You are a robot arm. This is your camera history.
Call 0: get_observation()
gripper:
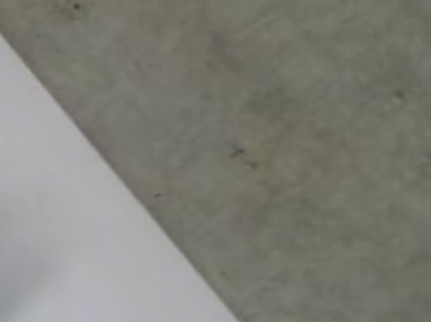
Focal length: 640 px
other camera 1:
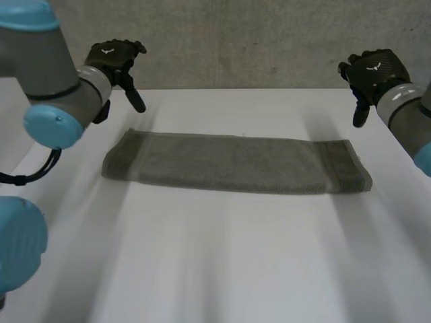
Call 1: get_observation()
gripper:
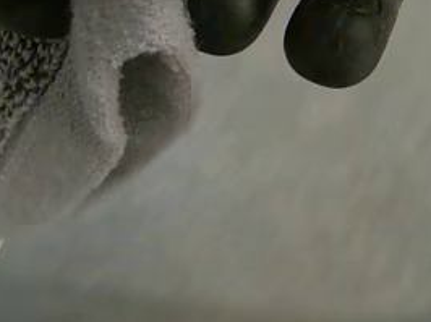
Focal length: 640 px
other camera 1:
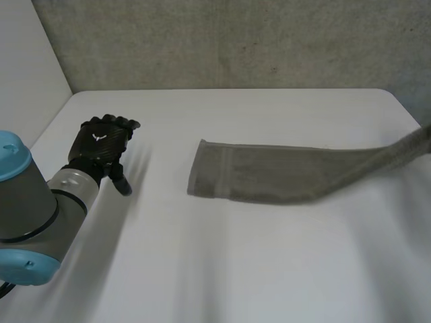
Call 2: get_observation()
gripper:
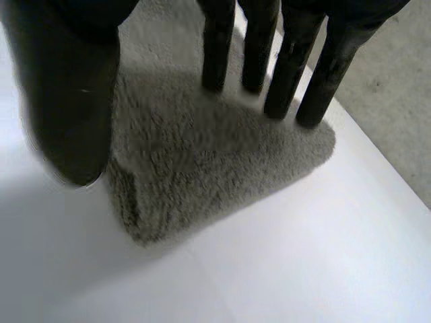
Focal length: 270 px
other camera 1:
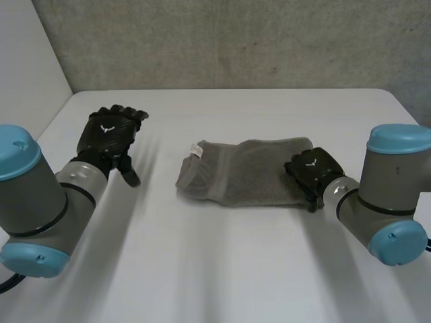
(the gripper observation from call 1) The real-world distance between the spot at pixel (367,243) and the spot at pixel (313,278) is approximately 8.2 centimetres.
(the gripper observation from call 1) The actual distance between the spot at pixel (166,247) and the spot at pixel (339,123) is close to 26.4 centimetres.
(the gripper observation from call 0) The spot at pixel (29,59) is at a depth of 60.1 centimetres.
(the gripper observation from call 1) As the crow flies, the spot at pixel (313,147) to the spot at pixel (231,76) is 12.0 centimetres.
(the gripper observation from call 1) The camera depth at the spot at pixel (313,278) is 80.6 centimetres.
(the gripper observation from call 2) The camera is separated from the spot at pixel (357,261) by 28.6 centimetres.
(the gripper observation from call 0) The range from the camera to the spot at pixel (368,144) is 57.7 centimetres.
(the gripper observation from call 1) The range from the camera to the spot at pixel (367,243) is 76.8 centimetres.
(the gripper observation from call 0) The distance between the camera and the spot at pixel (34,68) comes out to 60.3 centimetres.
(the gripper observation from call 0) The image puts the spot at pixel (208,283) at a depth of 64.2 centimetres.
